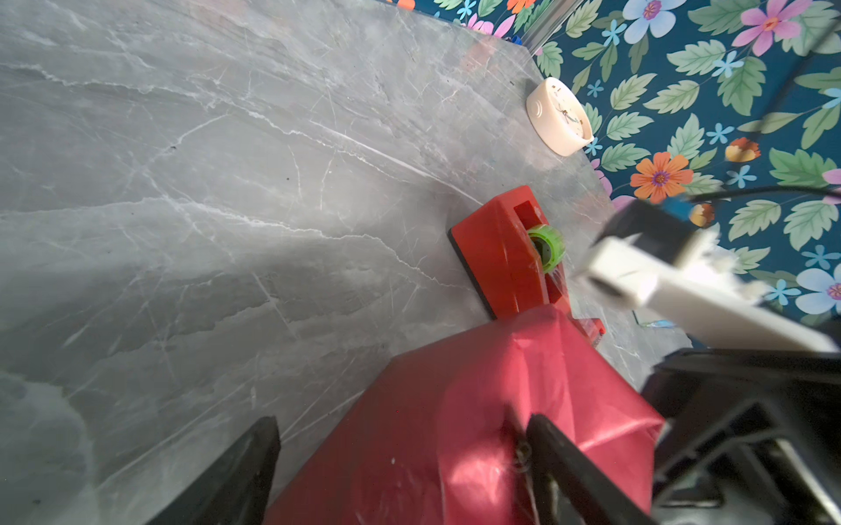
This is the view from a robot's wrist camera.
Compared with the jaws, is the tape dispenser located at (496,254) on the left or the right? right
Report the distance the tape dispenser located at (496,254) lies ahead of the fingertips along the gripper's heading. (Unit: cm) roughly 17.7 centimeters
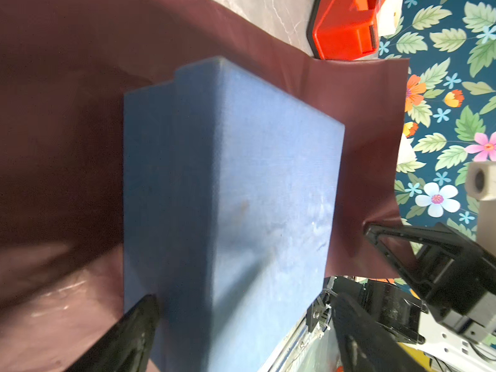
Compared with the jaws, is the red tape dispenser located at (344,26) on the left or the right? right
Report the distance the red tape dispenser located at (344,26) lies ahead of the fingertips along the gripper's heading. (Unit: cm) roughly 21.2 centimeters
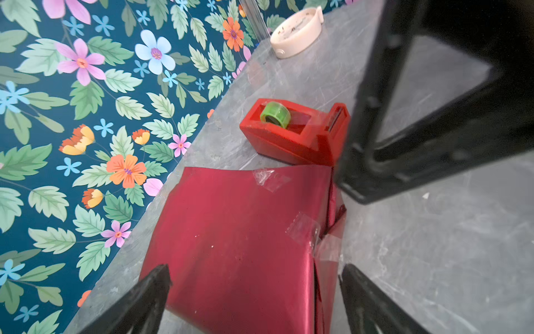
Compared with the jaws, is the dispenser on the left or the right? right
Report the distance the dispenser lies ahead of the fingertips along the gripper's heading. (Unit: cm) roughly 15.5 centimeters
